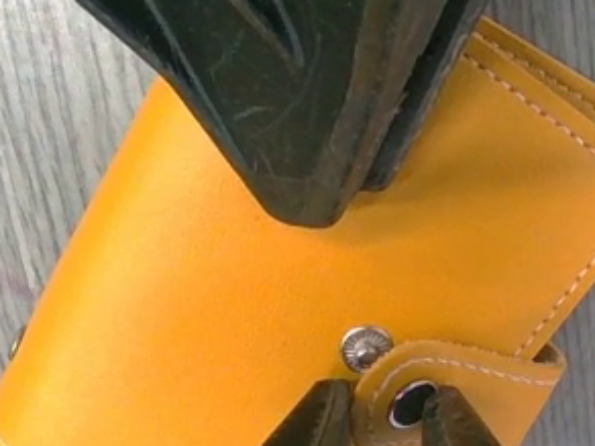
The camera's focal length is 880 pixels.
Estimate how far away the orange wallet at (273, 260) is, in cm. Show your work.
Actual size ≈ 8.2 cm
Edges: (108, 172), (543, 404)
Size in the image = √((543 − 108)² + (404 − 172)²) = 493 px
Depth = focal length × actual size ÷ size in the image = 880 × 8.2 ÷ 493 = 14.6 cm
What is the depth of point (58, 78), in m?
0.150
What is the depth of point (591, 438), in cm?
17.7
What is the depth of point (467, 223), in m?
0.141
